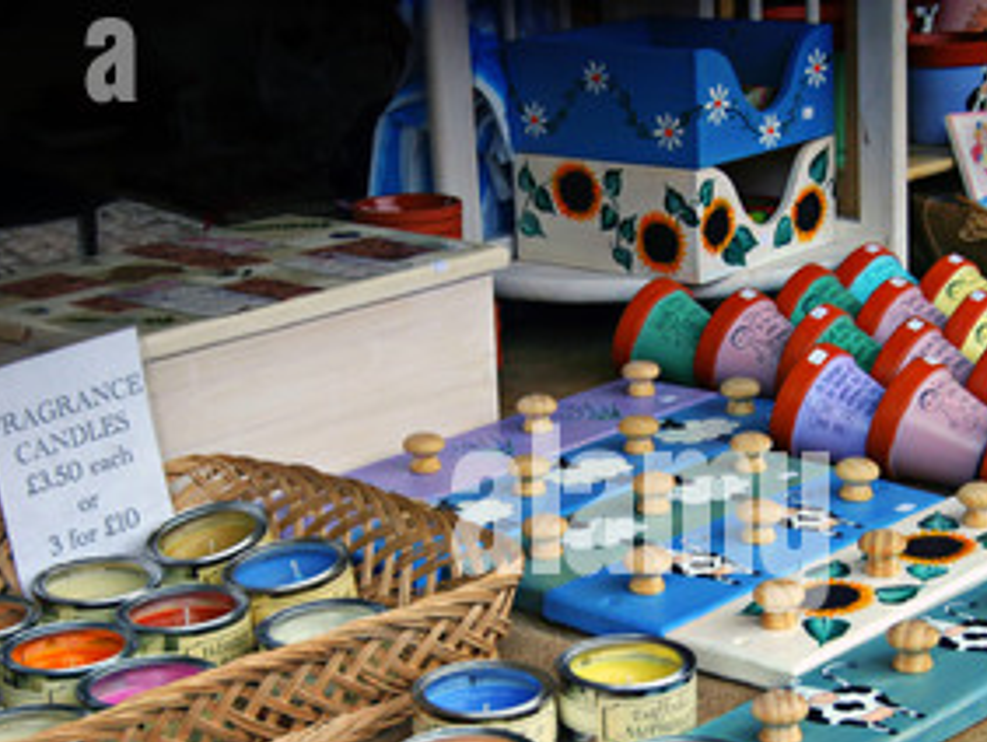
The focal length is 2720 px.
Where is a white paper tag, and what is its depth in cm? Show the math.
Position in the image: (75, 453)
Opposite edges: (75, 344), (75, 554)
Apparent size = 554 − 344 = 210 px
Actual size ≈ 10.4 cm
Depth = focal length × actual size ÷ apparent size = 2720 × 10.4 ÷ 210 = 134.7 cm
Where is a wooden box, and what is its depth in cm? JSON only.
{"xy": [246, 337], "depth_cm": 146.2}
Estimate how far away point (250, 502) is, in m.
1.395
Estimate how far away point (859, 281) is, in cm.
171.9
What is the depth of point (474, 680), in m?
1.226
